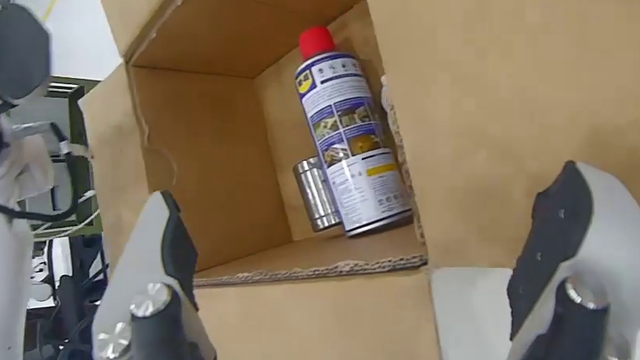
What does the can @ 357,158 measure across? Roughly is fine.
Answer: 6 cm
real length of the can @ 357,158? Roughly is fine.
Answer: 19 cm
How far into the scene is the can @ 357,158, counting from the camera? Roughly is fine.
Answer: 32 cm
